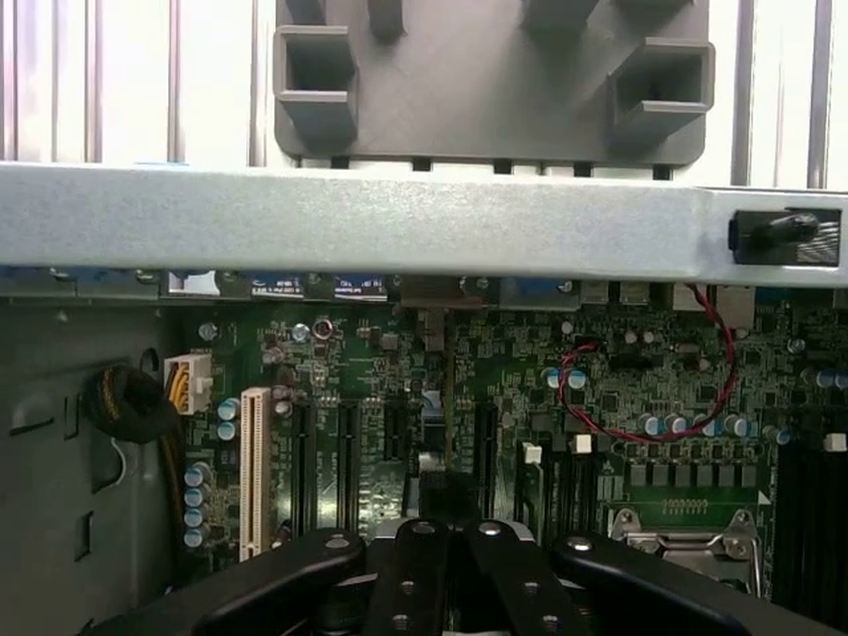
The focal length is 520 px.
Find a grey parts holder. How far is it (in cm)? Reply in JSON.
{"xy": [520, 80], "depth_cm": 25.3}
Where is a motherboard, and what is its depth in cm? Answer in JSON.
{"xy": [384, 394], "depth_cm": 23.7}
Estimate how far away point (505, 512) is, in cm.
23.9
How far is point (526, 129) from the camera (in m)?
0.253
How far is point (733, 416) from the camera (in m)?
0.240
